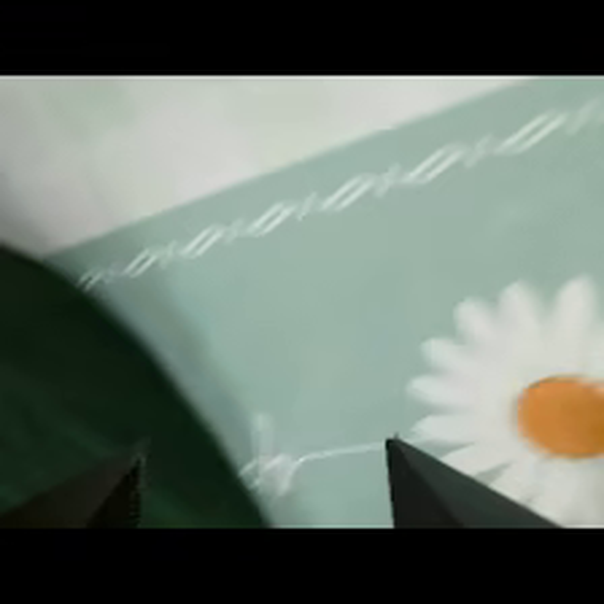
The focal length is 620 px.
Query: Next: depth of the point at 36,270 minus depth of the point at 548,308.
(a) 14.0 cm
(b) 3.0 cm
(c) 6.5 cm
Result: c
Query: Judge whether the point at 311,327 lies more than 40 cm away from the camera.
(a) No
(b) Yes
Result: a
Query: Order the point at 244,462 and the point at 163,184 by distance to the camera: which is closest?
(a) the point at 163,184
(b) the point at 244,462
Result: a
Query: From the camera, how far is the point at 182,405?
(a) 32.9 cm
(b) 116.1 cm
(c) 61.8 cm
Result: a
